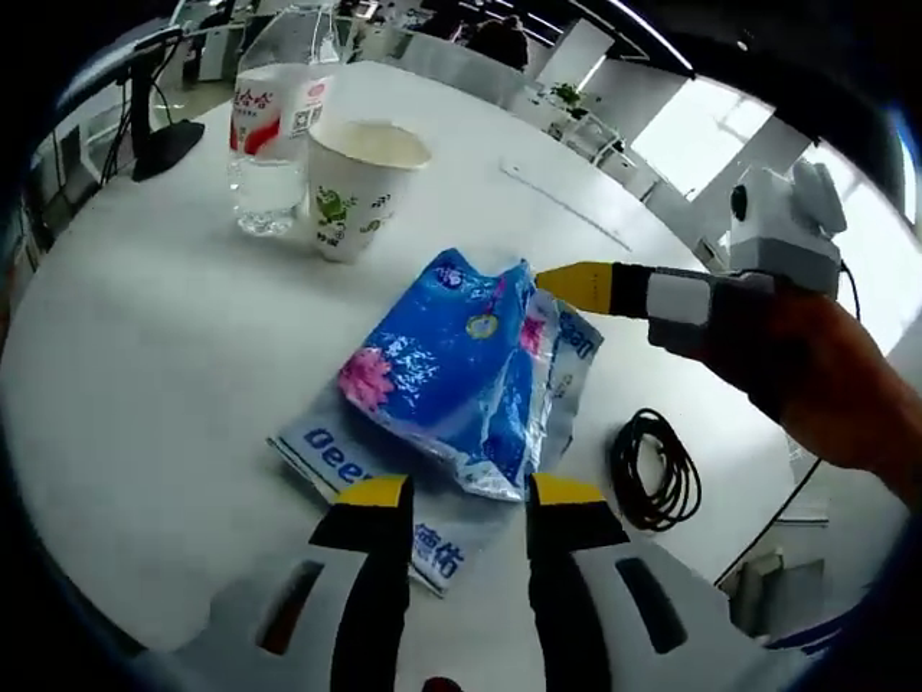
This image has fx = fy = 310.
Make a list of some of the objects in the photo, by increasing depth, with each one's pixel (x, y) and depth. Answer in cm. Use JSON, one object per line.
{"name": "white paper cup", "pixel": [360, 173], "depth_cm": 12.8}
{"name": "coiled black cable", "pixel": [677, 498], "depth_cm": 19.8}
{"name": "green potted plant", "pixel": [568, 94], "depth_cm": 246.3}

